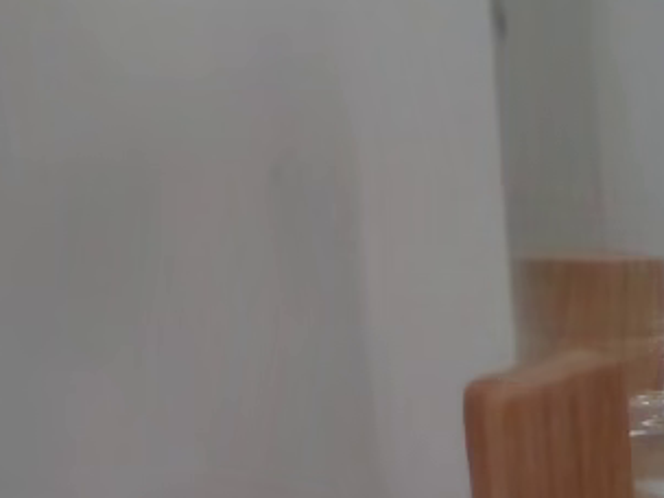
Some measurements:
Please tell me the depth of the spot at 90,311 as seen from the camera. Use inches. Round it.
~16 inches.
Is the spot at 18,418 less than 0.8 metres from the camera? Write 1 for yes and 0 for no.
1
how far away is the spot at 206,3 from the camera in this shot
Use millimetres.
~427 millimetres.
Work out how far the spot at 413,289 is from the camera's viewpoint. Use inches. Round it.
~20 inches.
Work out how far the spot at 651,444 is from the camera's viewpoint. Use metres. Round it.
~0.31 metres.
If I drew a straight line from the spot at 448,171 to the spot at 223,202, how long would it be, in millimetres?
~114 millimetres.
